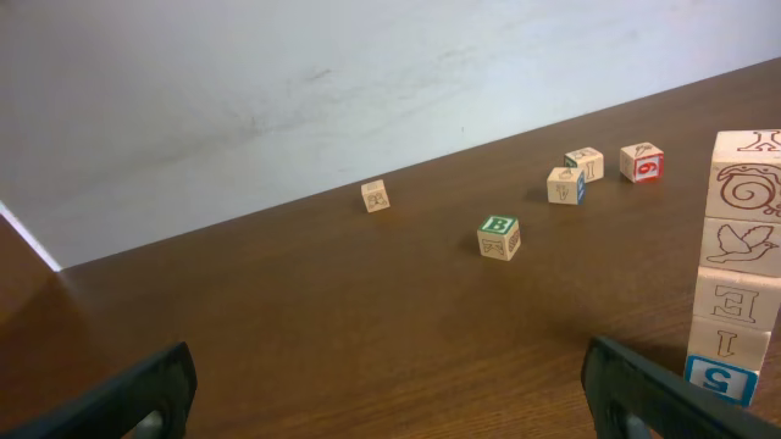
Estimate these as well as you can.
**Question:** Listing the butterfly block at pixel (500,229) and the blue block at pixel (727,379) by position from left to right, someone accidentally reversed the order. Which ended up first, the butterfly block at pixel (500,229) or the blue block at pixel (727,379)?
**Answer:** the blue block

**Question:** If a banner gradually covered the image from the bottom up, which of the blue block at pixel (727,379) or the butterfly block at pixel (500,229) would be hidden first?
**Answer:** the blue block

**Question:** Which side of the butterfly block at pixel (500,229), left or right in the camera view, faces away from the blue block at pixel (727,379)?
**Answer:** left

